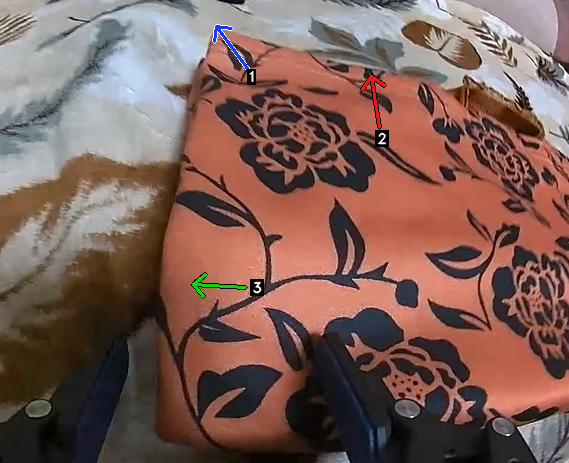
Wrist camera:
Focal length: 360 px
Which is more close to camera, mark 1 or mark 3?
Mark 3.
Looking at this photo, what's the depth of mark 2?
Approximately 224 millimetres.
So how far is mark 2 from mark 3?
Approximately 191 millimetres.
